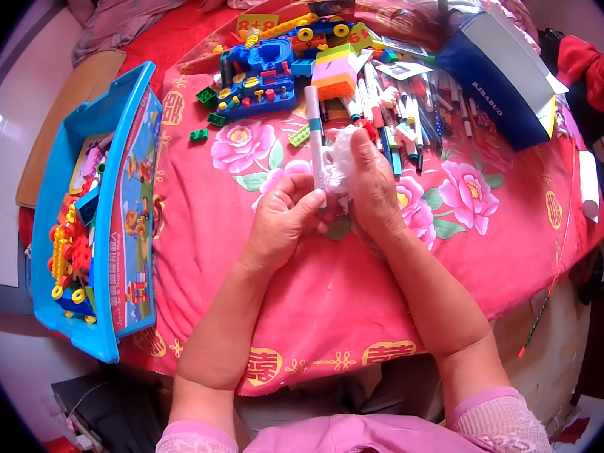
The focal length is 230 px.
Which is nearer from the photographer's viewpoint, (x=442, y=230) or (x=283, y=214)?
(x=283, y=214)

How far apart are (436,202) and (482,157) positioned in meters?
0.141

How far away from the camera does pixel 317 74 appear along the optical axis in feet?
1.008

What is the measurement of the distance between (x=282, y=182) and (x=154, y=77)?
498 millimetres

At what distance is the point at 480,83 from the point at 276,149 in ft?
1.329

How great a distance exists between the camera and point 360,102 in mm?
308

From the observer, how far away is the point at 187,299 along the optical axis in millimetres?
288

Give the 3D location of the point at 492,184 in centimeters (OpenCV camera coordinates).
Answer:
(30.6, -6.5, 27.6)

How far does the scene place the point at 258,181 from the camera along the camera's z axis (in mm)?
306

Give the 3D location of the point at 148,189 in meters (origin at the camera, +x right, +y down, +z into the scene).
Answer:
(-0.236, -0.055, 0.295)

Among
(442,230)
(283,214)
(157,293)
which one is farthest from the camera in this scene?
(157,293)

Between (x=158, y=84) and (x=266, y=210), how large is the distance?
472 millimetres

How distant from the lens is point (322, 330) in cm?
26.2

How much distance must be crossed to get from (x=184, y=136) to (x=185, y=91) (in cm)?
10.4

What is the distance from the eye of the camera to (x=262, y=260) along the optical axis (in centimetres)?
23.4

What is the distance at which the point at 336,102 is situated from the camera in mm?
333

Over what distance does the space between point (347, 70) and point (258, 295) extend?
1.120ft

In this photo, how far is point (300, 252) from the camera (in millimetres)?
288

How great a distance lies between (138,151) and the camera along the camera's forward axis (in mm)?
264

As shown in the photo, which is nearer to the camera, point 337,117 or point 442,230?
point 442,230

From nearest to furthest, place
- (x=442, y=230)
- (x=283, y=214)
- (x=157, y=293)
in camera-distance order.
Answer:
(x=283, y=214), (x=442, y=230), (x=157, y=293)

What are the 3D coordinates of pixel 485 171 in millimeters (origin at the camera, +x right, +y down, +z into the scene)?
(298, -87, 281)
